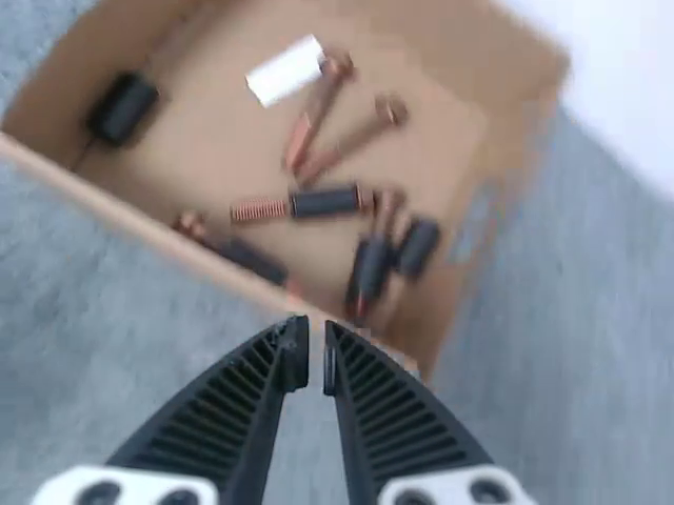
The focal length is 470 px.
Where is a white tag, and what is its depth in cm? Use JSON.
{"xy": [284, 72], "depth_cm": 26.9}
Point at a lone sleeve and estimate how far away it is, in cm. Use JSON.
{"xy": [124, 105], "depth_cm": 22.8}
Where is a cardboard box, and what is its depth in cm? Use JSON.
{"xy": [200, 158], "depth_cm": 25.0}
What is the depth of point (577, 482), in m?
0.275
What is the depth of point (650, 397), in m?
0.297
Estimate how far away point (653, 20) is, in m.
0.248
